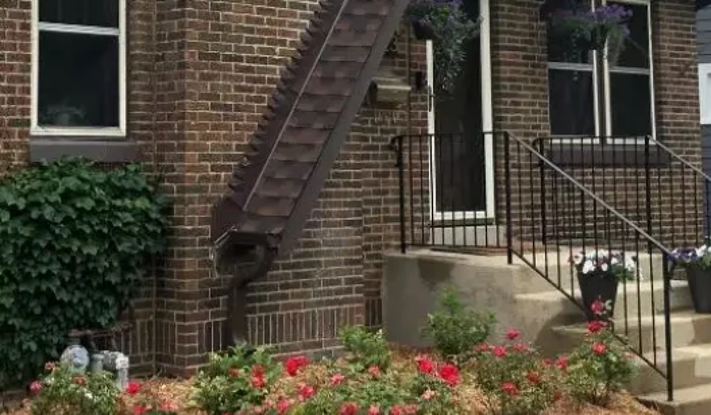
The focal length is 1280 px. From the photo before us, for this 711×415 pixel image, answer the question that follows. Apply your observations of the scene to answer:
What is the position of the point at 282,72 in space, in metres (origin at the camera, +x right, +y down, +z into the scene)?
(-0.55, -1.01, 9.50)

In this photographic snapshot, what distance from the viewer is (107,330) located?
8737 mm

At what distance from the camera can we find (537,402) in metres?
7.73

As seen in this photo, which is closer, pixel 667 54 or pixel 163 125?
pixel 163 125

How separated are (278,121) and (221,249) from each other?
104cm

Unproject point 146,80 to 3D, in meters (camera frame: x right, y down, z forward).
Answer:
(-1.51, -0.92, 9.12)

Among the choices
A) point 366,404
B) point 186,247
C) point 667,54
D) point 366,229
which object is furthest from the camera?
point 667,54

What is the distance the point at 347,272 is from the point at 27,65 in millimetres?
2950

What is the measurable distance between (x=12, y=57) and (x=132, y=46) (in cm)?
98

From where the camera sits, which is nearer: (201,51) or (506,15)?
(201,51)

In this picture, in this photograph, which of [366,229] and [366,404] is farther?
[366,229]

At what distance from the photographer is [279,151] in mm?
9051

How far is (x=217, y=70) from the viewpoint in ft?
29.7

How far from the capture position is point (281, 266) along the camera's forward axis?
30.9ft

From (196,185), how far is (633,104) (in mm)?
5984

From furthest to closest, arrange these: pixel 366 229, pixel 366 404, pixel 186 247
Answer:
pixel 366 229 → pixel 186 247 → pixel 366 404

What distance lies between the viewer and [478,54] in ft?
38.1

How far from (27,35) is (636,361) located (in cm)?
480

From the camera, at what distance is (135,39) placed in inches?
359

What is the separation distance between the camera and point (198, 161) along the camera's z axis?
892 centimetres

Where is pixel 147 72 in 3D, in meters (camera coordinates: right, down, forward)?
(-1.50, -0.98, 9.13)

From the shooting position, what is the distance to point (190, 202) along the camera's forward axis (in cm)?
891

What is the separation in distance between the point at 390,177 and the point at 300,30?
165 centimetres
